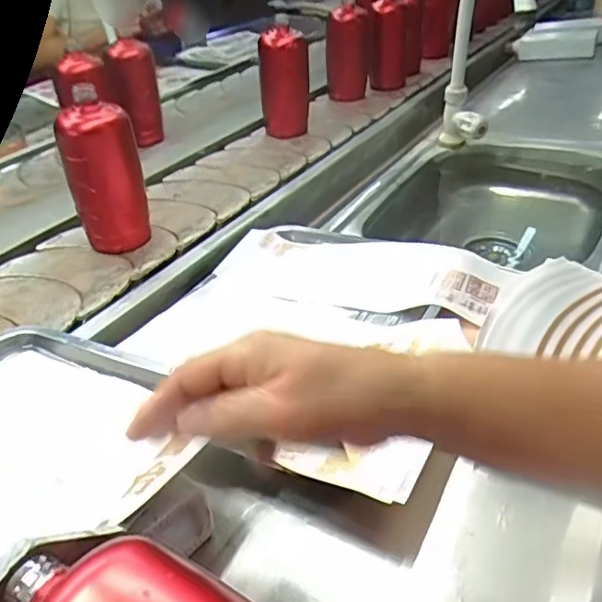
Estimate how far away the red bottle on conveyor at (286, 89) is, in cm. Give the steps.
Edges: (281, 25), (288, 138)
Real size ≈ 20.0 cm
Apparent size = √((288 − 281)² + (138 − 25)²) = 113 px
Focal length ≈ 580 px
Distance = focal length × real size ÷ apparent size = 580 × 20.0 ÷ 113 = 102.7 cm
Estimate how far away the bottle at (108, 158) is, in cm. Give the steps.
Edges: (81, 83), (123, 253)
Real size ≈ 20.7 cm
Apparent size = √((123 − 81)² + (253 − 83)²) = 175 px
Distance = focal length × real size ÷ apparent size = 580 × 20.7 ÷ 175 = 68.6 cm
